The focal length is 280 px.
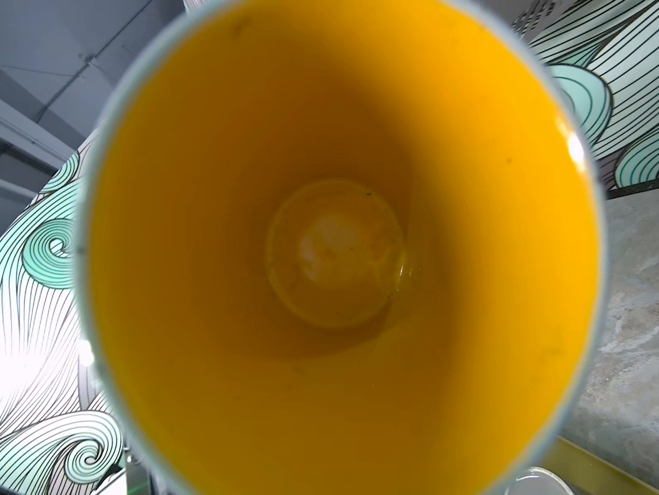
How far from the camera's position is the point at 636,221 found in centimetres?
39.9

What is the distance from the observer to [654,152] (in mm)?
399

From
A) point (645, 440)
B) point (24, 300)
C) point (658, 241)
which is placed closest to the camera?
point (645, 440)

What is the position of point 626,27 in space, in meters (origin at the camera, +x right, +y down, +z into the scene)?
(0.359, -0.250, 0.315)

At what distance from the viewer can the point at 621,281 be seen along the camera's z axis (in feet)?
1.236

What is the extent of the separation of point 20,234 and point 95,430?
436 millimetres

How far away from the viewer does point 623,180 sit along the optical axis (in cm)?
45.7

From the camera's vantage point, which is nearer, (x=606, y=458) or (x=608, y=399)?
(x=606, y=458)

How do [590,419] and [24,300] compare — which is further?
[24,300]

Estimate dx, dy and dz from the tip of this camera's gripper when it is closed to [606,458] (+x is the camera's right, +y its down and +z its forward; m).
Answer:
(0.308, 0.174, 0.206)

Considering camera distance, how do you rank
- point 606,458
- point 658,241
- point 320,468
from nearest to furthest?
point 320,468 → point 606,458 → point 658,241

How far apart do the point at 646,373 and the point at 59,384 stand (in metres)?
1.023

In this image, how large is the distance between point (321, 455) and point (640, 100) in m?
0.575

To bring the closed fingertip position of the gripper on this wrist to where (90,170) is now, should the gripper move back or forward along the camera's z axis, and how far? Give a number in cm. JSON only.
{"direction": "back", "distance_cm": 4.8}

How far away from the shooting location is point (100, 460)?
64.6 centimetres

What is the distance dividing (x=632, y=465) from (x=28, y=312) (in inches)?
40.93

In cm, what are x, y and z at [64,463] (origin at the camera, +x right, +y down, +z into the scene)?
(-56.8, 43.2, 63.3)

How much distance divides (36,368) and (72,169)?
0.418 metres

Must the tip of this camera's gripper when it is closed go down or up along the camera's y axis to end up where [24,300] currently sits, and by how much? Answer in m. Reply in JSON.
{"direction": "down", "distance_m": 0.058}

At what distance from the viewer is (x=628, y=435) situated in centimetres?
29.5

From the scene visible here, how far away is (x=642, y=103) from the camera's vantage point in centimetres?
36.3

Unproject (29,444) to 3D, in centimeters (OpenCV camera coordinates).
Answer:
(-62.9, 38.6, 62.2)

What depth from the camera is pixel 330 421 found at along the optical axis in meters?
0.078

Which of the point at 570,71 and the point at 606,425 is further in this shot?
the point at 570,71

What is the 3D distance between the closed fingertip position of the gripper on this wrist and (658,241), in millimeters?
526

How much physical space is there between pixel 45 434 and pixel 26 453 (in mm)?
41

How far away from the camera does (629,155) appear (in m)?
0.422
